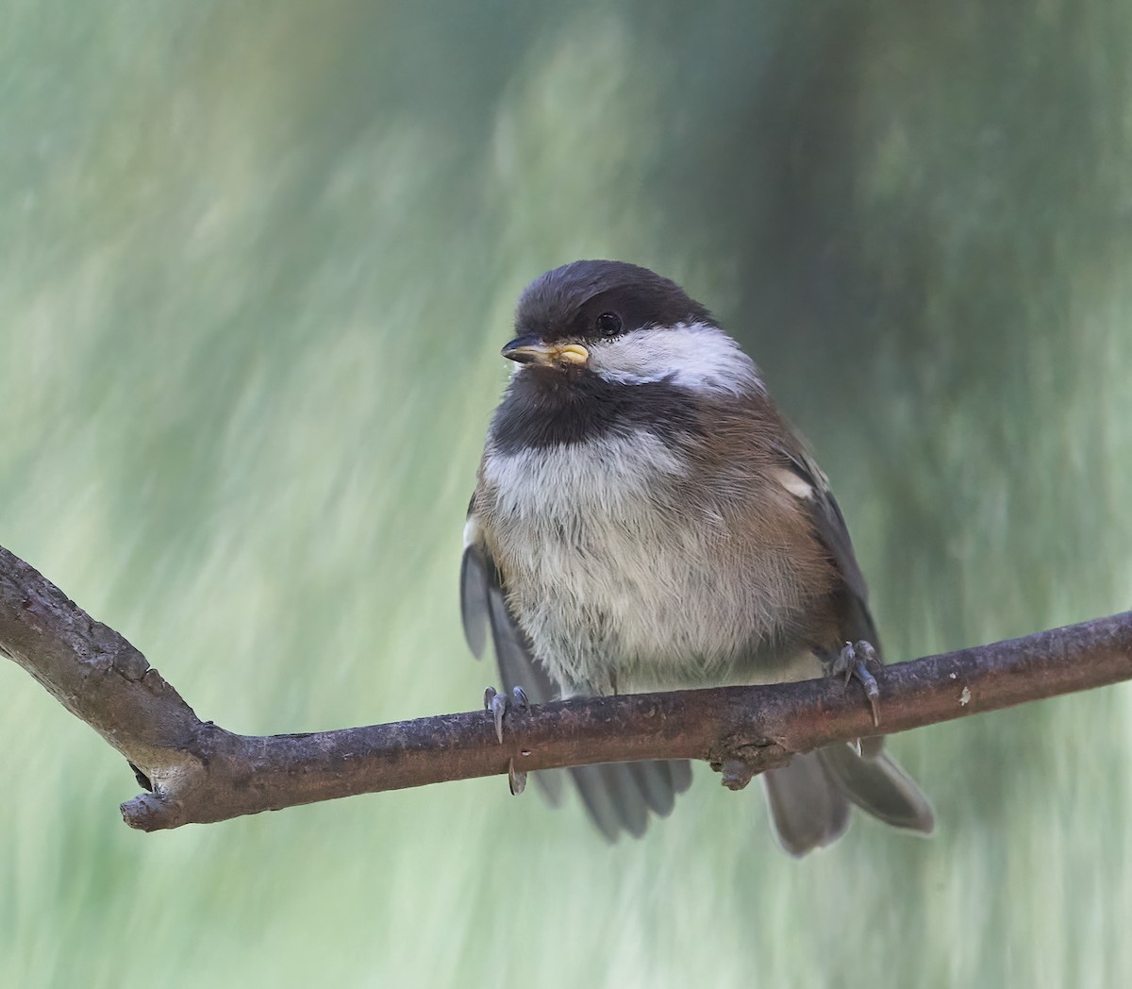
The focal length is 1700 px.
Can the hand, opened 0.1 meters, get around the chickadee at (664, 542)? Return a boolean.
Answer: True
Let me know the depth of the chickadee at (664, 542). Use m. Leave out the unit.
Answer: 0.237
